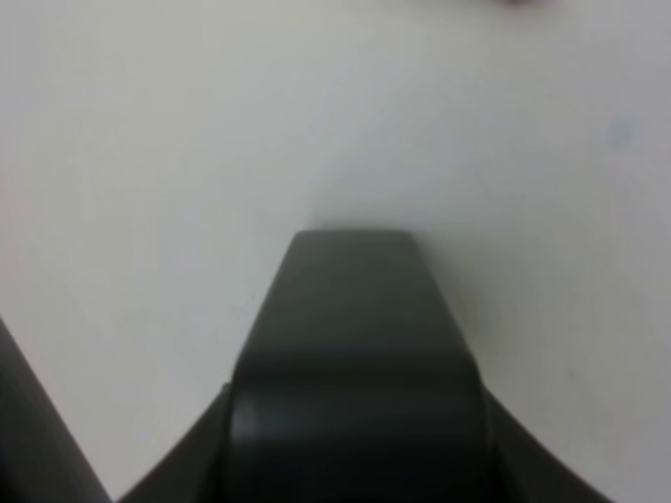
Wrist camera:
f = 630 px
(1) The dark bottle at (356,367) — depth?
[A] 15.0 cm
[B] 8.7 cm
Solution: B
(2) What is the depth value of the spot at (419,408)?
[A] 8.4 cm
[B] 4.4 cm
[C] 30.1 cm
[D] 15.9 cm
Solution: A
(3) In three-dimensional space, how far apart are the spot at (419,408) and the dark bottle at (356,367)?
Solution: 1.0 cm
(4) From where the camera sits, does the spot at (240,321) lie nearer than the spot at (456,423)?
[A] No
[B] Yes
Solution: A
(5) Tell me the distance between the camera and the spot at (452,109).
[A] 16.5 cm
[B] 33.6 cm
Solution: A
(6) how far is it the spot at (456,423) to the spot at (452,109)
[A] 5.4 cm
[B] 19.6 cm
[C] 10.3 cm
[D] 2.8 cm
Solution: C
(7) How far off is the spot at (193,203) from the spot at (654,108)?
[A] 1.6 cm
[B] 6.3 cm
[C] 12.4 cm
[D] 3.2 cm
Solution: C
